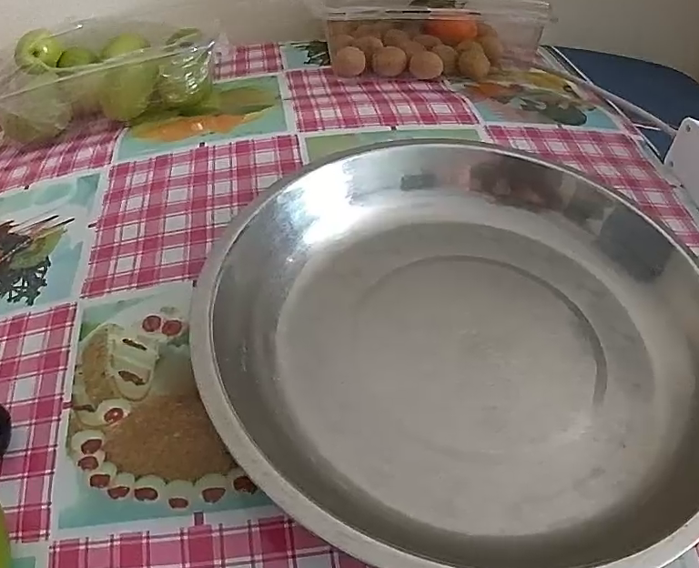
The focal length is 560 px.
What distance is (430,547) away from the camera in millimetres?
173

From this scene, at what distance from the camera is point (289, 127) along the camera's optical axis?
372 millimetres

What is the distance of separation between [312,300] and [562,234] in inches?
5.44

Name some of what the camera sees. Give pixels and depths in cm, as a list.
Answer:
- steel dish (248,408): 19.3 cm

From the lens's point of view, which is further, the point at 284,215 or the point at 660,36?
the point at 660,36

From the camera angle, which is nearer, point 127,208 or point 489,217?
point 489,217

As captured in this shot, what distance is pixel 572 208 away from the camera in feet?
0.942

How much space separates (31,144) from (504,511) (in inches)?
16.62

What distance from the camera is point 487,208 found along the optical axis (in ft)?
0.976

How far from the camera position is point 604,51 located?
55.2cm

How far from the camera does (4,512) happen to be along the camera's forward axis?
0.602ft

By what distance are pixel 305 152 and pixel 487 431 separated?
0.216 meters

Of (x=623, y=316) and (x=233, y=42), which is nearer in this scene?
(x=623, y=316)

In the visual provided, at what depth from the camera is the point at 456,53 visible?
43.6 cm

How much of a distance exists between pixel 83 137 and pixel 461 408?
0.344 meters

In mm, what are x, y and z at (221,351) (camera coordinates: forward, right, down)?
(205, -48, 25)

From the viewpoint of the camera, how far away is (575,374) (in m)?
0.232

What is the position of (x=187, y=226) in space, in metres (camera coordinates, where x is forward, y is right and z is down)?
(0.304, -0.089, -0.035)
